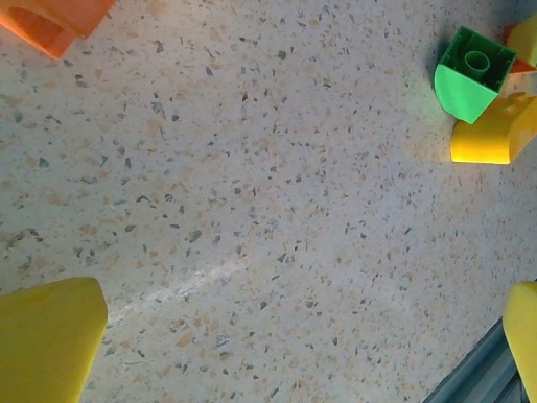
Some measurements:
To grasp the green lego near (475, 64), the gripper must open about 3.2cm.
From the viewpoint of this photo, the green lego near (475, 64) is 20.8cm away.
